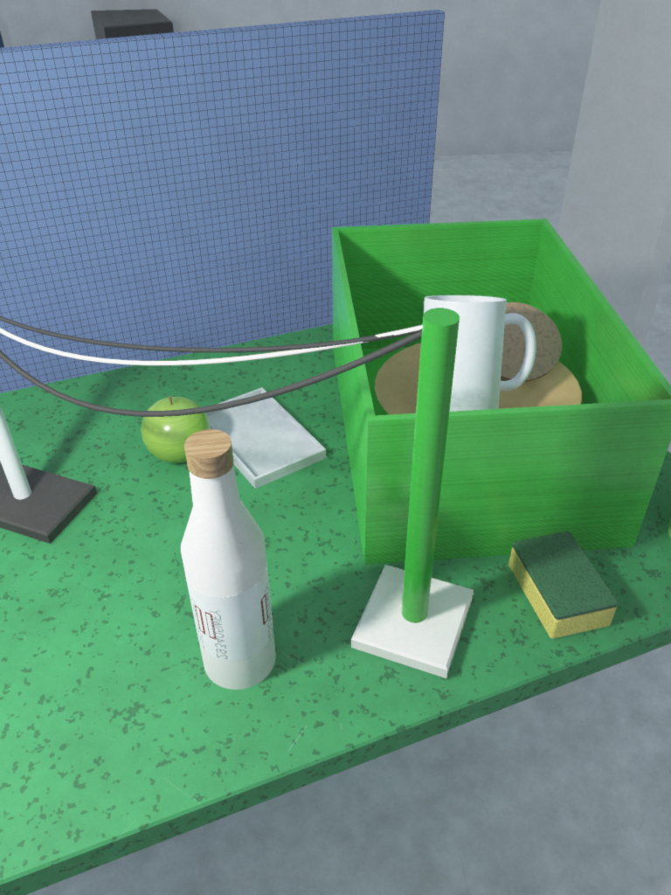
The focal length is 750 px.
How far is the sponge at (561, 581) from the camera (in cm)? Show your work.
Physical span ≈ 9.2 cm
Edges: (536, 537), (589, 629)
Span in the image = √((589 - 536)² + (629 - 537)²) = 106 px
Distance = focal length · physical span / span in the image = 750 · 9.2 / 106 = 65.1 cm
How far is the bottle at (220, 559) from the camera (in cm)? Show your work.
Physical span ≈ 5.7 cm
Edges: (184, 563), (264, 555)
Span in the image = √((264 - 184)² + (563 - 555)²) = 80 px
Distance = focal length · physical span / span in the image = 750 · 5.7 / 80 = 53.4 cm
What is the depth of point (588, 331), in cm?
78.9
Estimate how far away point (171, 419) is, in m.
0.785
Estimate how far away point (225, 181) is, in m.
1.087
